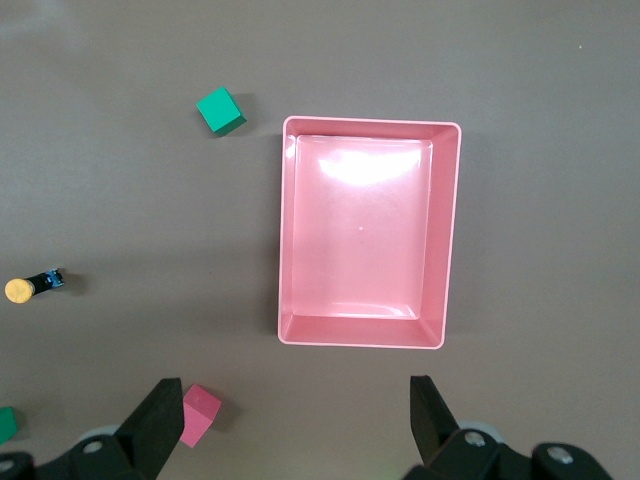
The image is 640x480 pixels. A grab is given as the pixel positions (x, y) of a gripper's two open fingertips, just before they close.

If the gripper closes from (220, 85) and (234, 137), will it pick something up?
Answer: Yes

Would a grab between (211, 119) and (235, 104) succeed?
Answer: No

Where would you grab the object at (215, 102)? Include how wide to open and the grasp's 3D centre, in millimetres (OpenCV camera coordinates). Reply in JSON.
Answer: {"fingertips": [[204, 125], [243, 101]], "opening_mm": 71, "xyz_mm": [-152, -198, 596]}

